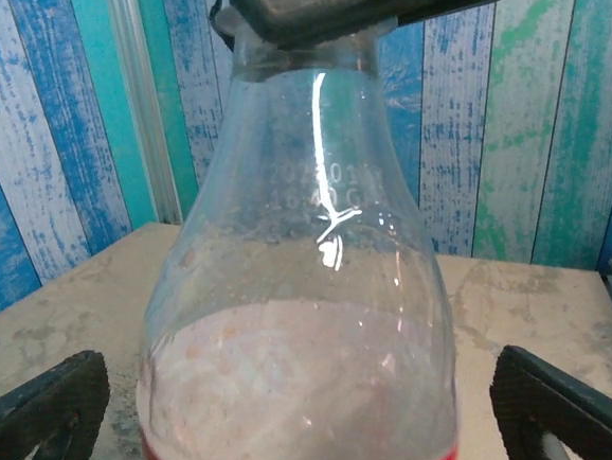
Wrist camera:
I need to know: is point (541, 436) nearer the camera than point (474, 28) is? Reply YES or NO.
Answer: YES
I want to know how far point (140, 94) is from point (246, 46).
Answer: 706 mm
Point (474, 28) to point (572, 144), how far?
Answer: 191 mm
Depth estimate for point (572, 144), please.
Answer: 522 mm
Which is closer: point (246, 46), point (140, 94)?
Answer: Point (246, 46)
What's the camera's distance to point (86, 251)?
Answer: 659 mm
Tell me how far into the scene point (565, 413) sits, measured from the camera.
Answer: 70 mm
